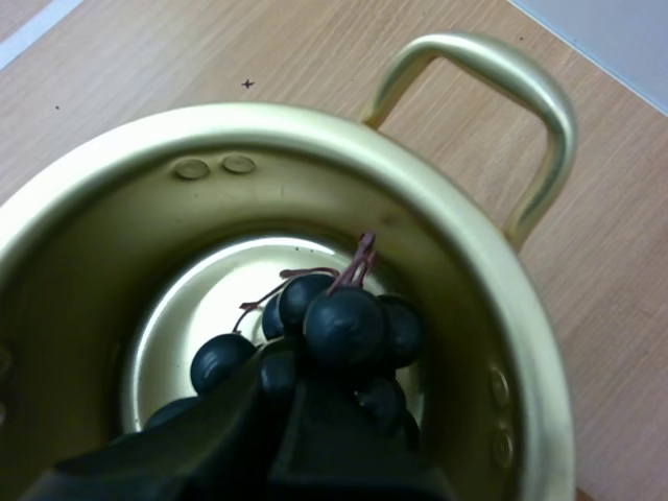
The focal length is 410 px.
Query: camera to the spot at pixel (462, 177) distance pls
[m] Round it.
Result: Approximately 0.18 m.
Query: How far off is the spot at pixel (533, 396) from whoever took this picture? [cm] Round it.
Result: Approximately 9 cm.
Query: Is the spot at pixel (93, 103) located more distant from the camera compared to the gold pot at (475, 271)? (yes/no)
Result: Yes.
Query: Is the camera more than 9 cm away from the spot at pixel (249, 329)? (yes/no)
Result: Yes.
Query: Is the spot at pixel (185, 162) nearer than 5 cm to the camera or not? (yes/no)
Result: No.
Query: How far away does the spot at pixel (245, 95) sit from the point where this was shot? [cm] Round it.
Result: Approximately 19 cm.
